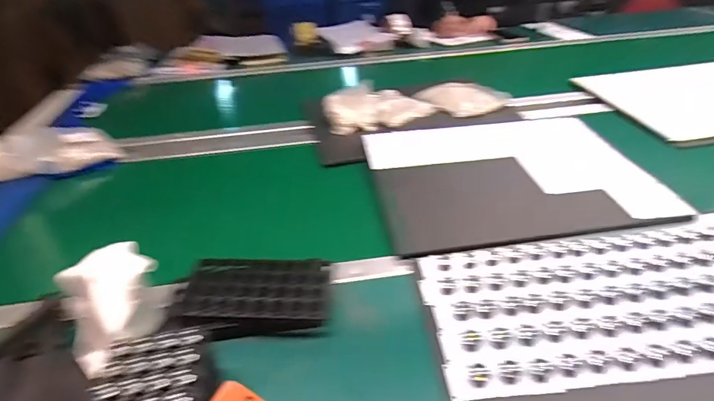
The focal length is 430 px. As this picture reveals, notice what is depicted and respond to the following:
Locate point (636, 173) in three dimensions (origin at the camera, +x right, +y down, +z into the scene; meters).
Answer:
(0.503, -0.048, 0.765)

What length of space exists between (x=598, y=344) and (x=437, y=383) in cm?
19.6

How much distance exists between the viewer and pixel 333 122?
97.0cm

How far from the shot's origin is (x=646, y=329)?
20.00 inches

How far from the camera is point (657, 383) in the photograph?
0.455 m

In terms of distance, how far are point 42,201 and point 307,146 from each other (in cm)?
55.2

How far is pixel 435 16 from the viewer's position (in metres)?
1.541

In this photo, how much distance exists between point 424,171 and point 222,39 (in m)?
1.108

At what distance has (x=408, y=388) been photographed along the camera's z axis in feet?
1.554

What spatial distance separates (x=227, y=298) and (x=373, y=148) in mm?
442

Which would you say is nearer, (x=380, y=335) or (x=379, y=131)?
(x=380, y=335)

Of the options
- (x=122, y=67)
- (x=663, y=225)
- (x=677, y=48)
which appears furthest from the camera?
(x=122, y=67)

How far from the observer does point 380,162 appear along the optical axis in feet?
2.694

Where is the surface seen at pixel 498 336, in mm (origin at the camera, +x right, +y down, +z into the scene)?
(168, 161, 506)

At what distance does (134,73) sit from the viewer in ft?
4.565

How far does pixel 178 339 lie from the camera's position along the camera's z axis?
444 millimetres

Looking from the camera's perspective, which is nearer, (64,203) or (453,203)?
(453,203)

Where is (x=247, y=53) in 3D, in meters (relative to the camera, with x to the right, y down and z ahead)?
(-0.396, -0.530, 1.535)

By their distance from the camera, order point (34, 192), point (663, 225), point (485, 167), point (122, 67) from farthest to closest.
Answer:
1. point (122, 67)
2. point (34, 192)
3. point (485, 167)
4. point (663, 225)

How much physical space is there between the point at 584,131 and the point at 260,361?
791 mm

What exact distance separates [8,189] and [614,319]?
107.3cm

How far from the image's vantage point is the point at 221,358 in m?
0.472

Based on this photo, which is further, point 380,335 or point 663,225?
point 663,225
